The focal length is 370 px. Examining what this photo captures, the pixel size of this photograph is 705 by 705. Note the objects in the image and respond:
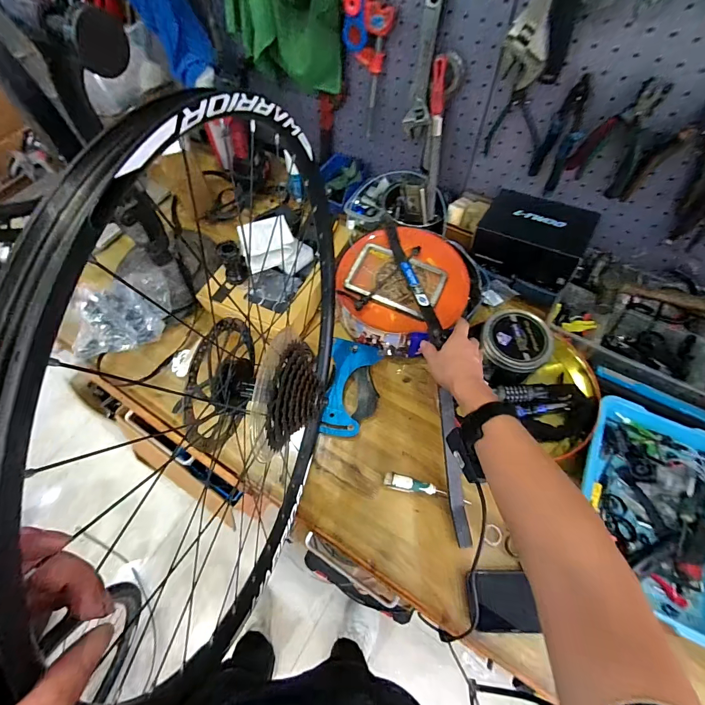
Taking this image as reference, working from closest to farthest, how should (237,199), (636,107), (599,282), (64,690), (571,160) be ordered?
1. (64,690)
2. (636,107)
3. (571,160)
4. (599,282)
5. (237,199)

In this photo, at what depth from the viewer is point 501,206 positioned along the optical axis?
2.509ft

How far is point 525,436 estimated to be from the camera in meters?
0.388

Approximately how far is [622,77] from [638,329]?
442 millimetres

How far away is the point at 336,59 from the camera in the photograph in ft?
2.534

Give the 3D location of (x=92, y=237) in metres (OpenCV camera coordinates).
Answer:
(-0.118, -0.052, 0.168)

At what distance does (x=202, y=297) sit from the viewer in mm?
808

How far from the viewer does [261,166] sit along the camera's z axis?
1014 mm

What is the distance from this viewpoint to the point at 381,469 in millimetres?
669

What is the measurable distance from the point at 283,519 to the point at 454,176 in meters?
0.803

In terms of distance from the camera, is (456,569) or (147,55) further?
(147,55)

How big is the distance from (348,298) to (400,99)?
445 mm

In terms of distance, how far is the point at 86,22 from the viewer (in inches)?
14.58

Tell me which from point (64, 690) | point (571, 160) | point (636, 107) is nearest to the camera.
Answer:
point (64, 690)

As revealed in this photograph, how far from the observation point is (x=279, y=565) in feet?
4.121

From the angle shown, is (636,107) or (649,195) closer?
(636,107)

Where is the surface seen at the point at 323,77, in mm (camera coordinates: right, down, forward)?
(-62, -595, 796)

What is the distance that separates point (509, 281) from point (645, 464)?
1.342 feet

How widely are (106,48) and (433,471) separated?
730 millimetres

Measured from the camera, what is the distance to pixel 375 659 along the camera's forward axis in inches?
45.07

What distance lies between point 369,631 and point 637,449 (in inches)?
39.45

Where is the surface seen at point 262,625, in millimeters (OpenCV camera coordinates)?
(-287, 872, 1177)

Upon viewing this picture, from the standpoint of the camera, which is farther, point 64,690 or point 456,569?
point 456,569
